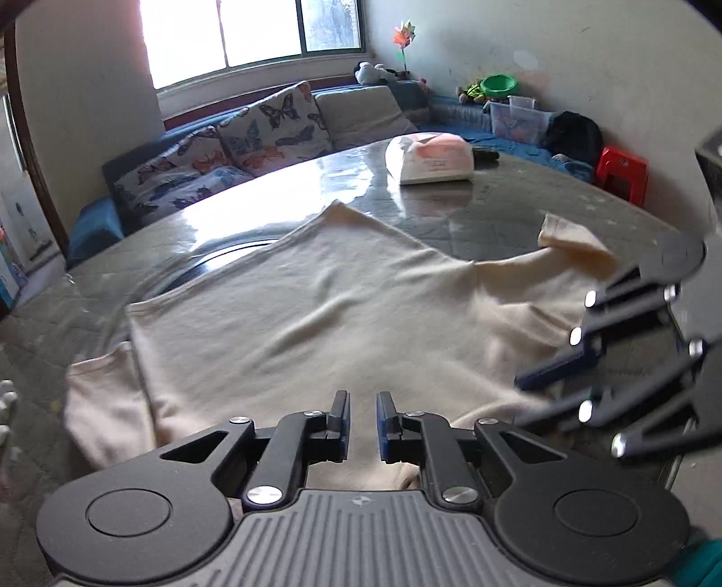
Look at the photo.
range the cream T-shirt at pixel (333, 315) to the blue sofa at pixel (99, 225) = 1.167 m
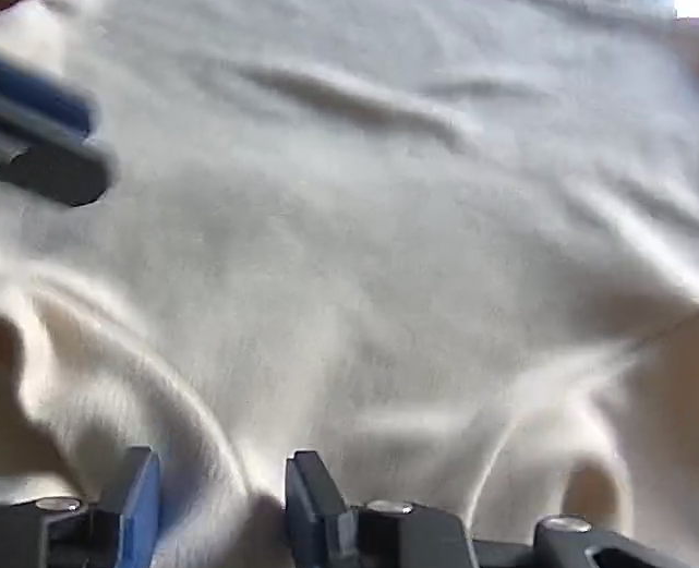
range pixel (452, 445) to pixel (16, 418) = 0.091 m
